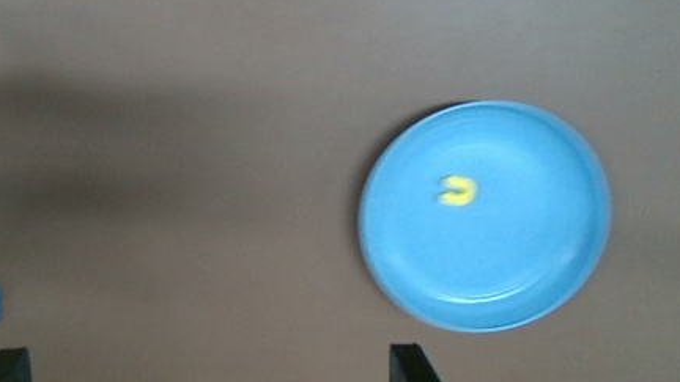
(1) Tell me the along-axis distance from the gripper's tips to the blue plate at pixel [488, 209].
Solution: 13.6 in.
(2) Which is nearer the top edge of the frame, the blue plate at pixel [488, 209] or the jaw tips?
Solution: The blue plate at pixel [488, 209].
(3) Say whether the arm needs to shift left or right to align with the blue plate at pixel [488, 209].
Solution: Right.
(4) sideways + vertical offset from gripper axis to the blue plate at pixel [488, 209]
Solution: 8.4 in right, 1.8 in down.
